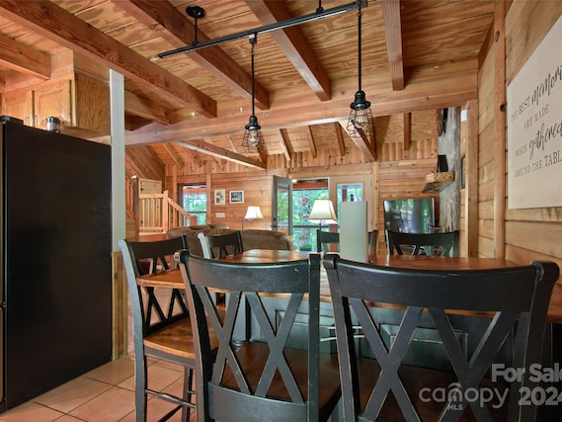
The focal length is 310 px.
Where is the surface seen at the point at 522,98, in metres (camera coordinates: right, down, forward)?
(1.18, -0.55, 1.53)

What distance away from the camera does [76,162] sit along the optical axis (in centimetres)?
222

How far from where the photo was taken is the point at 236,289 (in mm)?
871

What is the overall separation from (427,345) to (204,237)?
1.22m

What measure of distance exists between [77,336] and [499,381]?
2.52 m

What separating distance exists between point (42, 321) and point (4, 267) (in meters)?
0.44

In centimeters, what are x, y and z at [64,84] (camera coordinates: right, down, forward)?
(-176, -103, 250)

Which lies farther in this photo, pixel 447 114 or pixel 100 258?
pixel 447 114

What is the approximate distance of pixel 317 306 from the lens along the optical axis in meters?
0.83

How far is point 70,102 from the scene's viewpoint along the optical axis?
8.01ft

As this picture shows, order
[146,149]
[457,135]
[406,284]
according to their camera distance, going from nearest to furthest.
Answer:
[406,284] → [457,135] → [146,149]

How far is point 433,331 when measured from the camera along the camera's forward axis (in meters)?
1.32

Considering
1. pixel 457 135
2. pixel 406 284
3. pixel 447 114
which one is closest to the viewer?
pixel 406 284

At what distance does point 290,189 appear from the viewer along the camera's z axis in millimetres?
6956

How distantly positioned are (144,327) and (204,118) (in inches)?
117

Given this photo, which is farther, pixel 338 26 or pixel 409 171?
pixel 409 171

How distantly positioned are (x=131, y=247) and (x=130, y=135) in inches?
144

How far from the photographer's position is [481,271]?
0.64 meters

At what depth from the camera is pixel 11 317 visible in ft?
6.00

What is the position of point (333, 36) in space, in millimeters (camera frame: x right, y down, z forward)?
(410, -1371, 2437)

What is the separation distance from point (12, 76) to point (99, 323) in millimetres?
2412

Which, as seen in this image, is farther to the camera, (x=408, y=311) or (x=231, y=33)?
(x=231, y=33)

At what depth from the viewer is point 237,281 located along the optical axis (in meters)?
0.86
